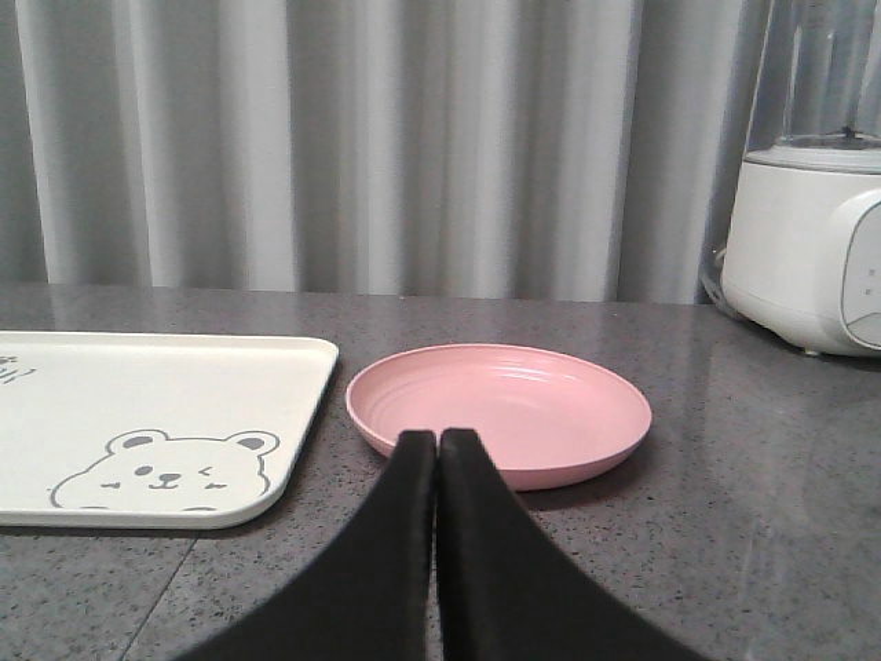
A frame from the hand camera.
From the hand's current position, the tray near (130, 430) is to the left.
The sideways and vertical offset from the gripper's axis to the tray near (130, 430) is 19.8 cm to the left and 16.1 cm down.
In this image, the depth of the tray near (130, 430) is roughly 44.3 cm.
